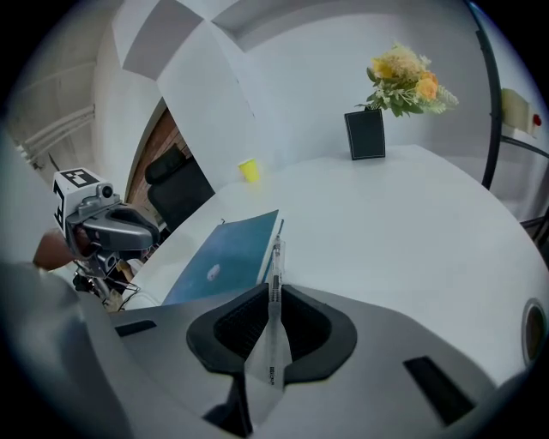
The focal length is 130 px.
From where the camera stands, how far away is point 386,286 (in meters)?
0.079

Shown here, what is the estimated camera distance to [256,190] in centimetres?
36.6

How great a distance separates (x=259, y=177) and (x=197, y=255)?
0.360 m

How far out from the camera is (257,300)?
0.087m

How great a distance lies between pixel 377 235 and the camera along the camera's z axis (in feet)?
0.387

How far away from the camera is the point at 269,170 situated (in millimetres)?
497

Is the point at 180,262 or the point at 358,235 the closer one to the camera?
the point at 358,235

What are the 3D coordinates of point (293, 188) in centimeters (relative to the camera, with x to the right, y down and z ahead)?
(4.1, -7.3, 28.7)

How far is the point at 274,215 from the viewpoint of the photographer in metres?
0.196

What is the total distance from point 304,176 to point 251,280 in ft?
0.920

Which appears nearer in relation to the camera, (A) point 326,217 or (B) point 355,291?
(B) point 355,291

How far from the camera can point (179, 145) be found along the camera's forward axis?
77.1 centimetres

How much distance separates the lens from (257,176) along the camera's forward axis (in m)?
0.465

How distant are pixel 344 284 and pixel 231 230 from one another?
0.186 meters

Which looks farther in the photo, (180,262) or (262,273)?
(180,262)

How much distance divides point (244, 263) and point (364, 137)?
1.208 feet

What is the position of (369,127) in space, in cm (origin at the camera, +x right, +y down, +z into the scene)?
(21.9, -21.8, 22.5)

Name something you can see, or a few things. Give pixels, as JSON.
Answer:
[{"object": "clear pen", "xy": [275, 277]}]
